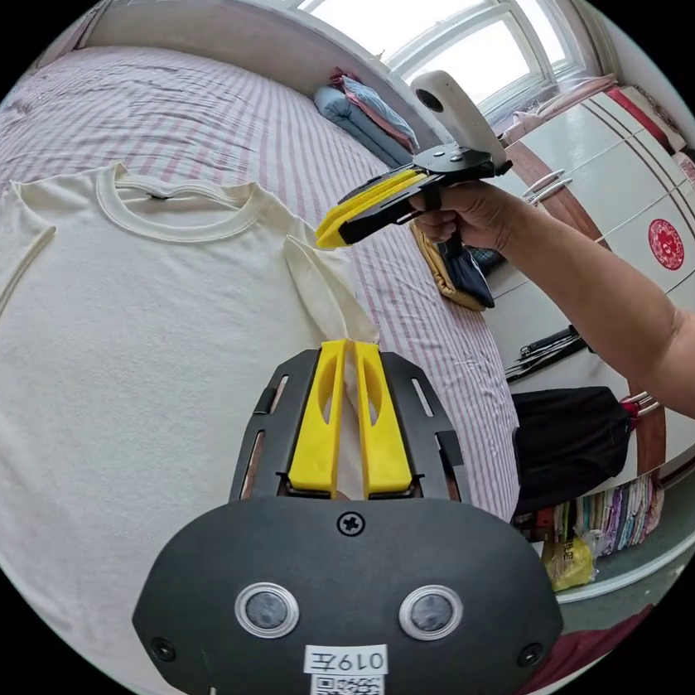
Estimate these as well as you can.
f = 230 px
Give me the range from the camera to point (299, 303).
28.8 cm

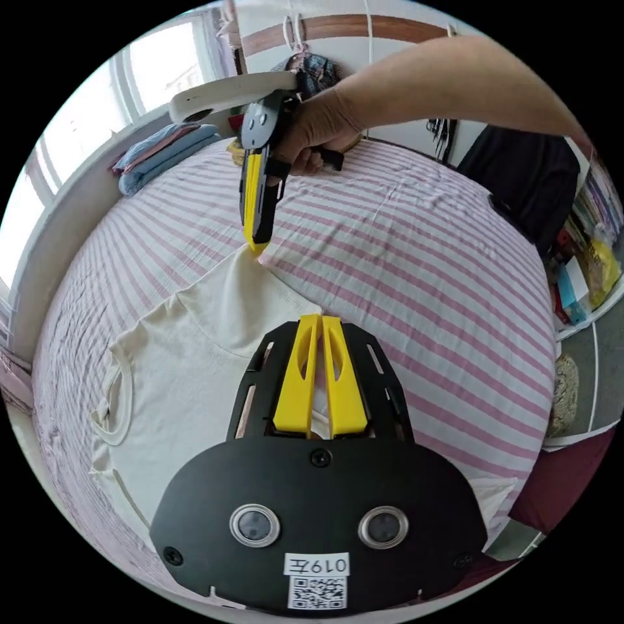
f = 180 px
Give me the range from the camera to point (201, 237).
33.5 cm

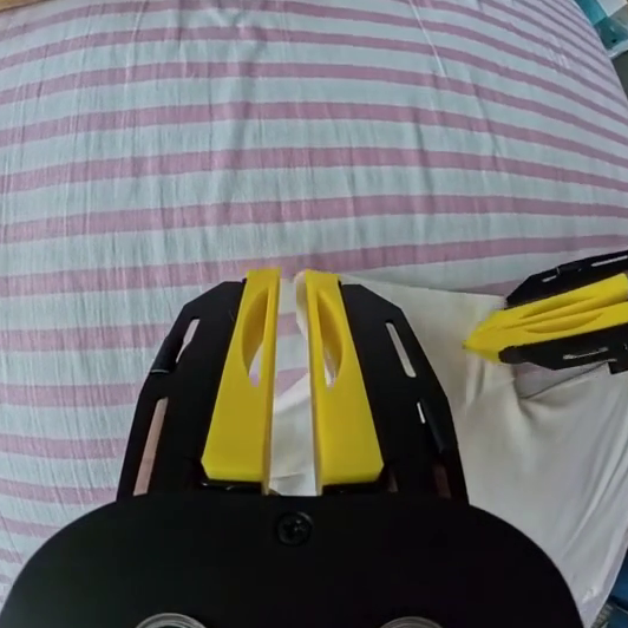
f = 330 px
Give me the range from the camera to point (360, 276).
24.5 cm

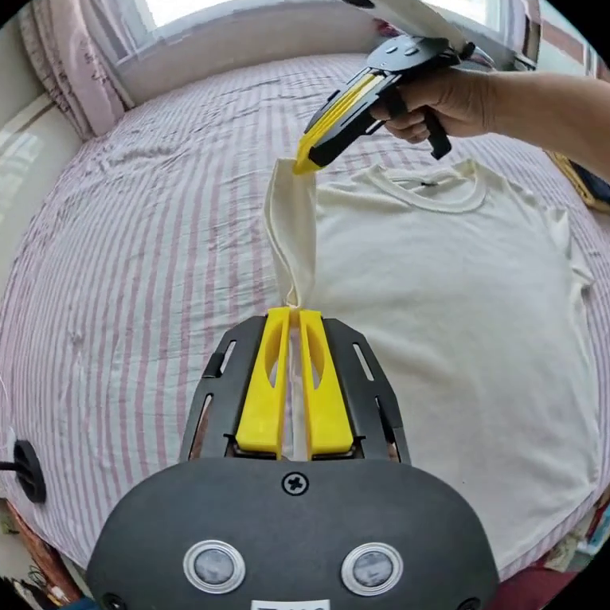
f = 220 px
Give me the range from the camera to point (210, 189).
40.3 cm

